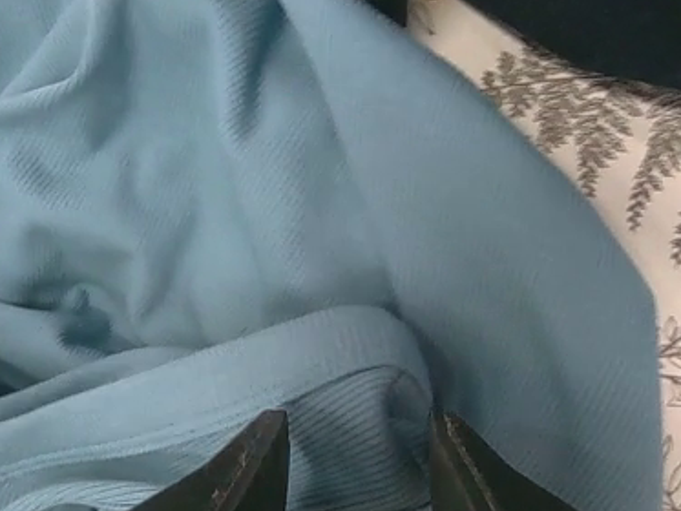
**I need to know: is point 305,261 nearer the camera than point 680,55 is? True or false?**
False.

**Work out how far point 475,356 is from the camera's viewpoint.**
157 millimeters.

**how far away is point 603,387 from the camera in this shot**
146 millimeters.

